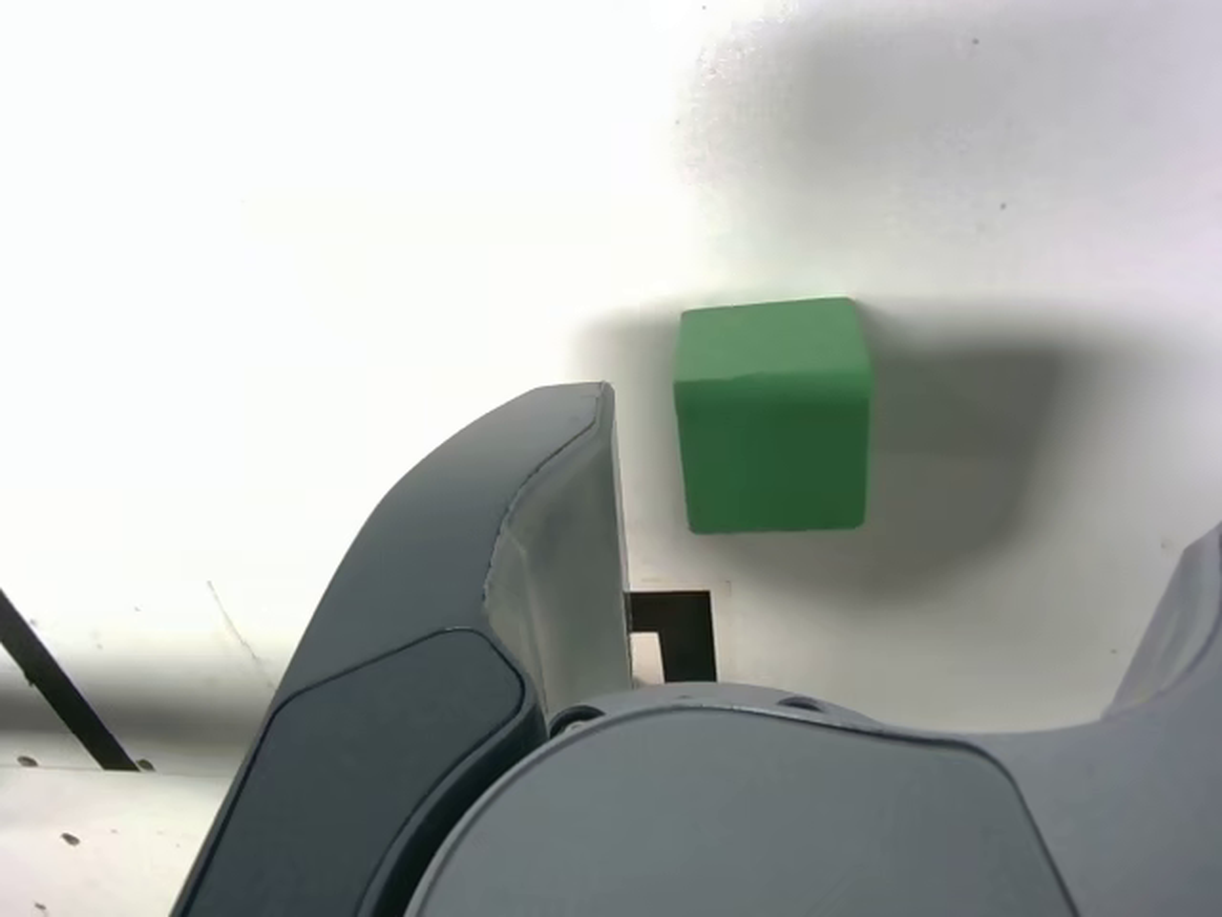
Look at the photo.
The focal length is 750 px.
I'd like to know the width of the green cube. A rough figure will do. 0.04 metres
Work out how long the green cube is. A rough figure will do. 0.05 metres
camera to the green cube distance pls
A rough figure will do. 0.15 metres
